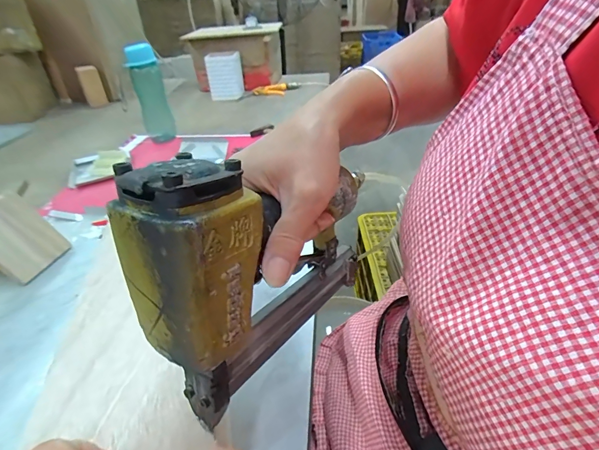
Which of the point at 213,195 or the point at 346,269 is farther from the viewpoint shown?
the point at 346,269

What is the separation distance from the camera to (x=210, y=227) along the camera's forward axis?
5.94 inches

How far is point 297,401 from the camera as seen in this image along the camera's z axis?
327 millimetres

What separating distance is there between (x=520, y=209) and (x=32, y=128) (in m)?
1.316

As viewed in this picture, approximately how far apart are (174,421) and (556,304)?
231 mm

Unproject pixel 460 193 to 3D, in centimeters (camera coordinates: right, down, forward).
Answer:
(8.6, -1.7, 18.5)

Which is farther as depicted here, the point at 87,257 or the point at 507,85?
the point at 87,257

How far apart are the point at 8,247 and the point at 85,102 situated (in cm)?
120.2

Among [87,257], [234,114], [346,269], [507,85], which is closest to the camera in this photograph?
[507,85]

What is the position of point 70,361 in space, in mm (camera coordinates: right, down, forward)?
(-182, 109, 271)

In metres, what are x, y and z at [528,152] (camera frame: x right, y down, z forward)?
(0.103, -0.033, 0.157)

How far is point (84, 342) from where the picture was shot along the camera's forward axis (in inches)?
11.19

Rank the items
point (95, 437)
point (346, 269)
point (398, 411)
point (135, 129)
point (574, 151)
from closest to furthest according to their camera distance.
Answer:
1. point (574, 151)
2. point (95, 437)
3. point (398, 411)
4. point (346, 269)
5. point (135, 129)

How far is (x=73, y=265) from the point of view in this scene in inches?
19.91

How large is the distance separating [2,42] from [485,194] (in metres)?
1.460

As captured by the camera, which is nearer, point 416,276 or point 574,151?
point 574,151

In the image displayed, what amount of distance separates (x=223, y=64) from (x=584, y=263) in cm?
132.2

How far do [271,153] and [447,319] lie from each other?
0.138 metres

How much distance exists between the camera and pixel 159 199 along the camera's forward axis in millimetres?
142

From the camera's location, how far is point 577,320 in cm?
12.7

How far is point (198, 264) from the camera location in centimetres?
14.9

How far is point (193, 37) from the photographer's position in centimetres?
126.9

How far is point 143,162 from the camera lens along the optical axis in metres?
0.893
